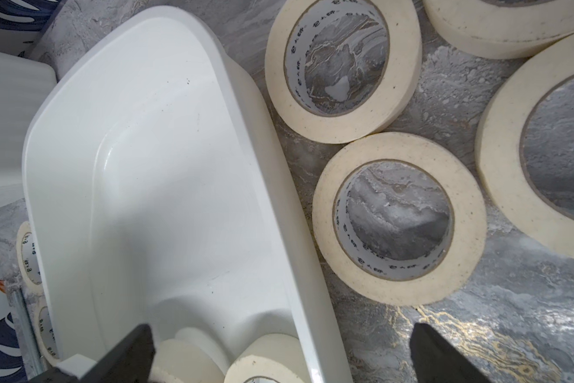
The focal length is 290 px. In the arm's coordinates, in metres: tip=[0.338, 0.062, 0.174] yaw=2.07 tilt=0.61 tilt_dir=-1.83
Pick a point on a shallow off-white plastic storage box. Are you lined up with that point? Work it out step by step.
Shallow off-white plastic storage box: pixel (175, 242)
Where the gripper would land if it went straight down: (378, 231)
Offset right in the picture ≈ -0.234 m
Offset up in the picture ≈ -0.037 m
Picture right, in the arm's axes = (cos(yaw), sin(yaw)) = (cos(2.07), sin(2.07)) = (-0.479, 0.878)
Picture up, in the arm's axes = (-sin(yaw), cos(yaw)) = (-0.878, -0.479)
Move = offset right × picture right + offset up × picture up = -0.234 × (-0.479, 0.878) + (-0.037) × (-0.878, -0.479) = (0.145, -0.188) m
Target = tip + move = (0.338, 0.062) + (0.145, -0.188) = (0.483, -0.126) m
Distance to move = √(0.145² + (-0.188)²) = 0.237 m
Lined up (within 0.02 m)? 0.237 ≥ 0.02, so no
